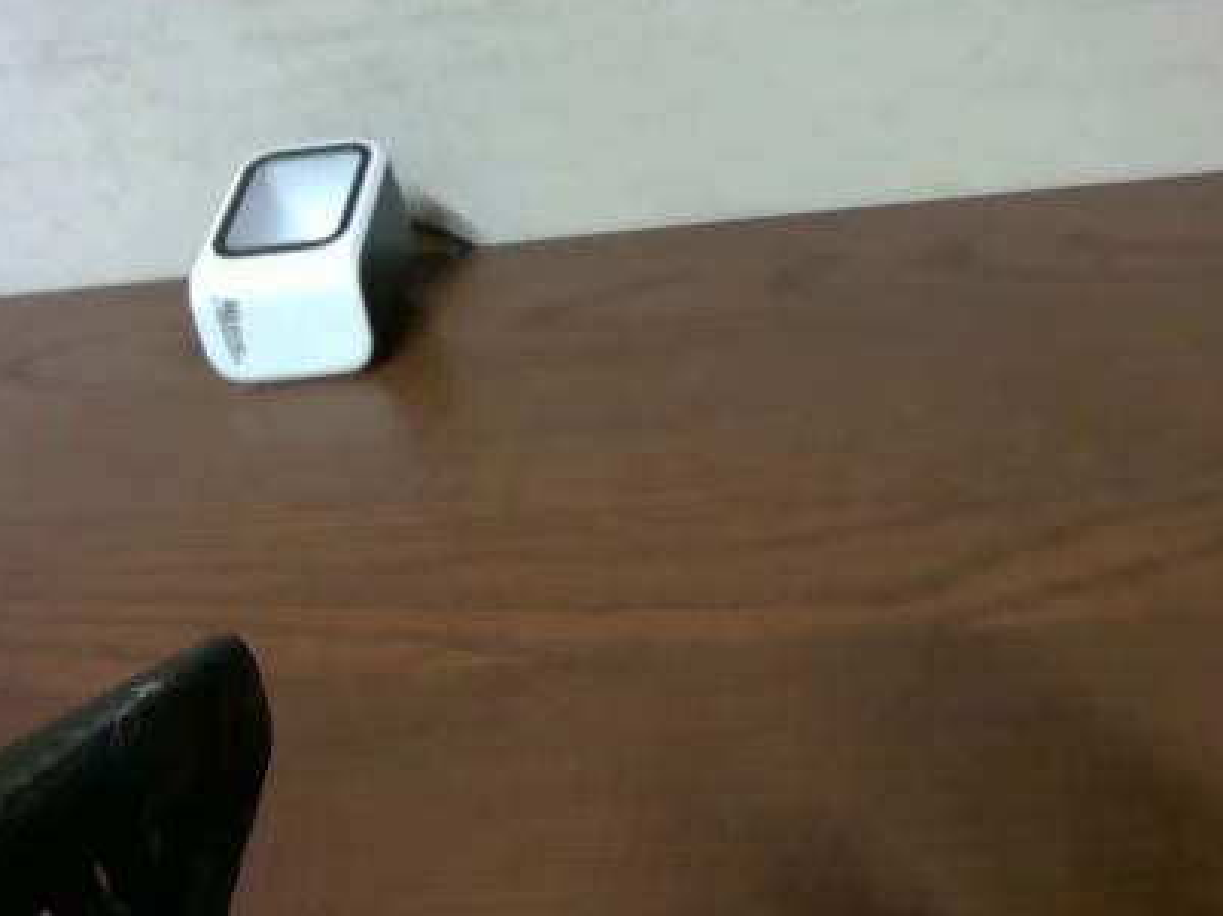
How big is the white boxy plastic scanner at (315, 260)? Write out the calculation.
Physical size ≈ 11.2 cm
Opposite edges: (192, 276), (412, 248)
Apparent size = √((412 − 192)² + (276 − 248)²) = 222 px
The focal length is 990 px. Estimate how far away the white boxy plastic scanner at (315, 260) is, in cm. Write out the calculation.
Depth = focal length × physical size / apparent size = 990 × 11.2 / 222 = 49.9 cm
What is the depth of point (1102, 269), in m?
0.497
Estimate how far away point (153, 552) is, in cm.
39.0
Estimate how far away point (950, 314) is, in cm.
47.5
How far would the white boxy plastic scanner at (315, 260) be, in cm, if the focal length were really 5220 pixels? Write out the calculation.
Depth = focal length × physical size / apparent size = 5220 × 11.2 / 222 = 263.4 cm
